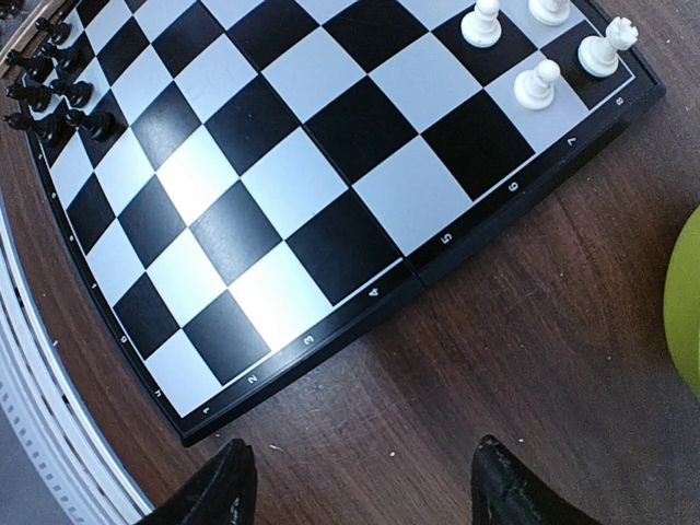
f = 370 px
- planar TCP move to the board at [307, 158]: Left: 20mm, up: 67mm
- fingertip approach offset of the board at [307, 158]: 78mm
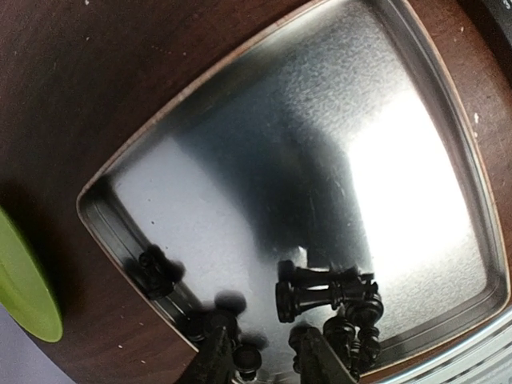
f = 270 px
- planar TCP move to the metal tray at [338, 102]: Right: 27mm, up: 81mm
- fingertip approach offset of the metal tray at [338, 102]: 38mm
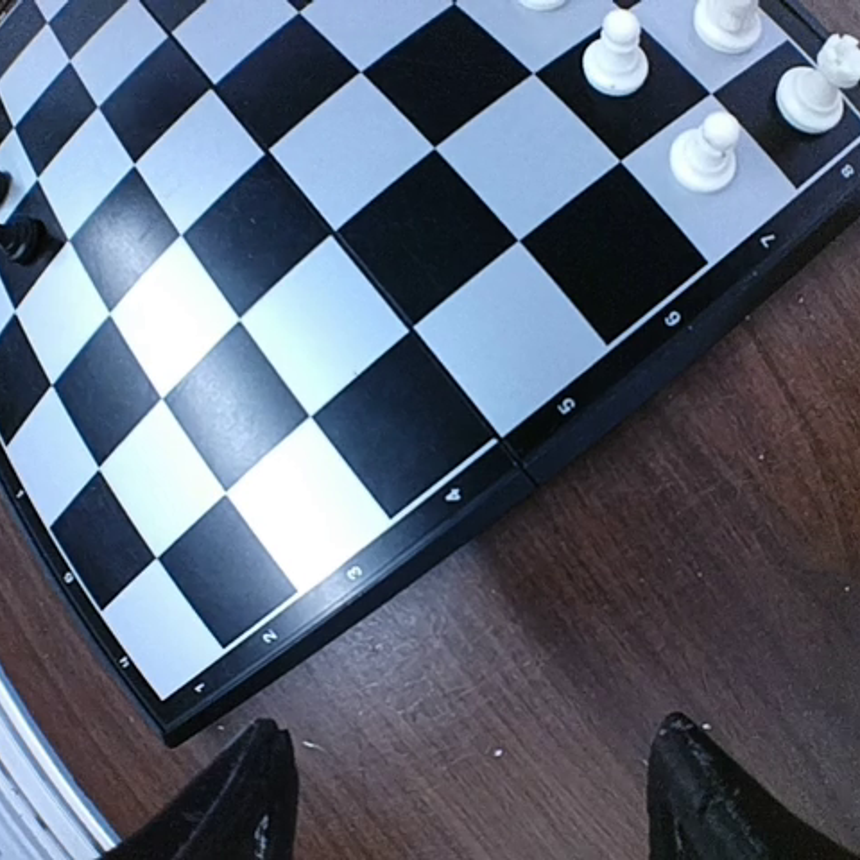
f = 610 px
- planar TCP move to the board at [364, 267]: Left: 24mm, up: 65mm
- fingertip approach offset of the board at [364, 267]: 81mm
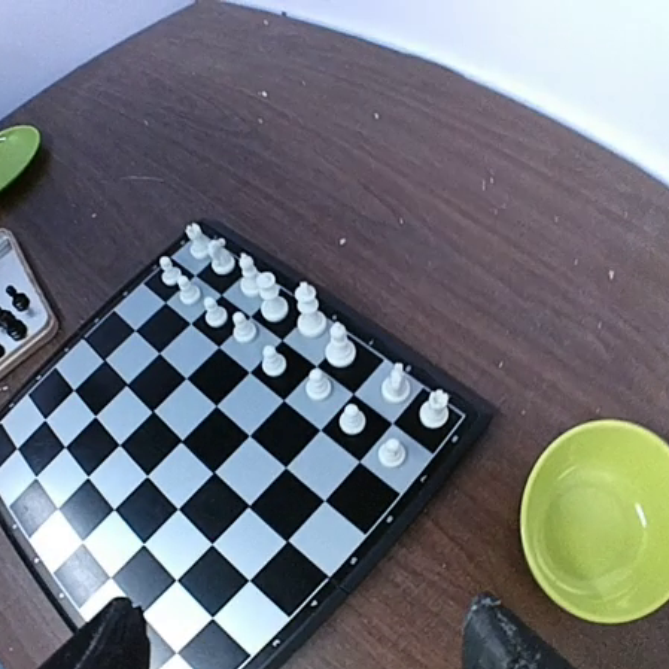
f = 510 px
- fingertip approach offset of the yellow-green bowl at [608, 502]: 142mm
